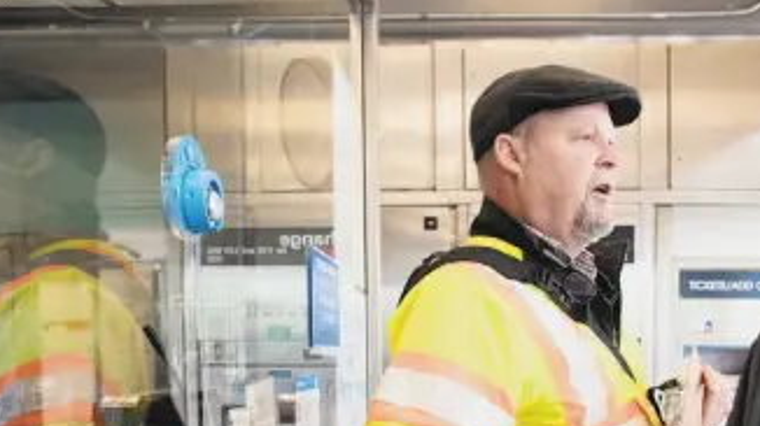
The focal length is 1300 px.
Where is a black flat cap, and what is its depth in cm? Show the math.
Pixel: (544, 98)
Endpoints: (469, 115), (637, 91)
Size in the image = √((637 - 469)² + (115 - 91)²) = 170 px
Actual size ≈ 23.7 cm
Depth = focal length × actual size / size in the image = 1300 × 23.7 / 170 = 181.2 cm
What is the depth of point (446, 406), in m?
1.52
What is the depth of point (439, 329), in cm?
159.3
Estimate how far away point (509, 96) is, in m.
1.82
